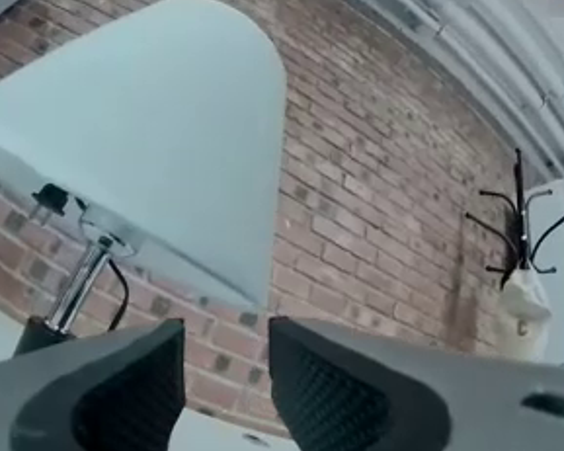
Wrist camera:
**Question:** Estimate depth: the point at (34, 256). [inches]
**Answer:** The camera is 18.8 in from the point at (34, 256).

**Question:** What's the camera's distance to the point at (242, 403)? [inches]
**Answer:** Somewhere near 24.9 in.

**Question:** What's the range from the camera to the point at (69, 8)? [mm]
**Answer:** Depth: 578 mm.

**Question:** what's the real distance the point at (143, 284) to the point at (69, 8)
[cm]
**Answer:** Around 82.9 cm.

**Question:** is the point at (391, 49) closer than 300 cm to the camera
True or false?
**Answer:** True

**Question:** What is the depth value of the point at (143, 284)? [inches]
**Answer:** Close to 22.9 in.

